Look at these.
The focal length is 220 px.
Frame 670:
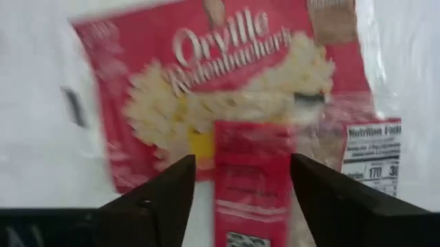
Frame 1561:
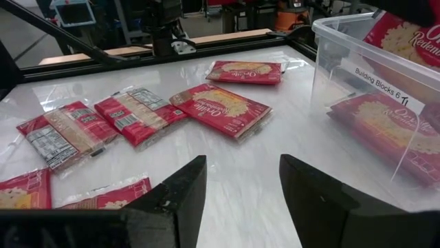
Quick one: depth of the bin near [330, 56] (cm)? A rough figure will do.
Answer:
29 centimeters
